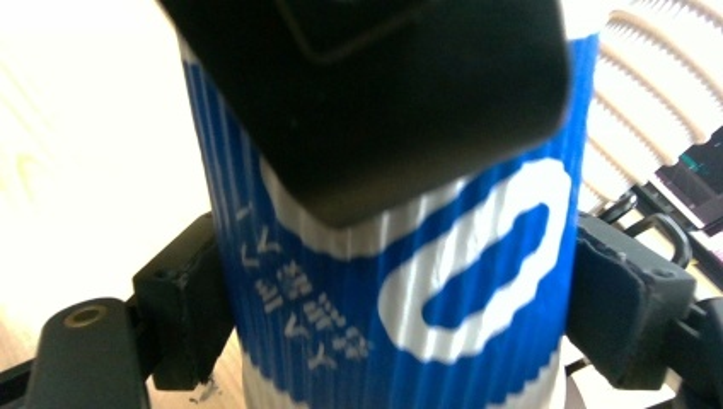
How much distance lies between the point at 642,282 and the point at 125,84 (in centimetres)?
24.1

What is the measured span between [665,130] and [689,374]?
0.142 m

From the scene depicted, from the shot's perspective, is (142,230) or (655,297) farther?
(142,230)

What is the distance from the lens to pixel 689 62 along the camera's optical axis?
0.155 m

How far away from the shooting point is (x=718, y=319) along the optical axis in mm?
66

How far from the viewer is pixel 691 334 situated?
6.8 centimetres

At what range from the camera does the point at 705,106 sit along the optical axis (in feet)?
0.526

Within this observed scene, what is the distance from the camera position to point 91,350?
0.062 meters

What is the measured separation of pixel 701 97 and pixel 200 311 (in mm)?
209

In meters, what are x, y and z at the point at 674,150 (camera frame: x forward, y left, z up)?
(0.174, -0.149, 0.025)

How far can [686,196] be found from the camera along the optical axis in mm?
1535

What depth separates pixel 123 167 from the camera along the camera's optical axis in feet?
0.542

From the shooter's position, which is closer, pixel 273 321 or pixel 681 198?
pixel 273 321

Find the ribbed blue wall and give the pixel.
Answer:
(384, 282)

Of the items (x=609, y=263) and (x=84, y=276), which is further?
(x=84, y=276)

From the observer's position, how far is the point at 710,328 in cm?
6.6

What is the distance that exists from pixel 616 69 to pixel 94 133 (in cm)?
24.1

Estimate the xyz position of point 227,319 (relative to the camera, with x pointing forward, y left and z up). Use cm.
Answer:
(9.1, 3.3, -2.8)
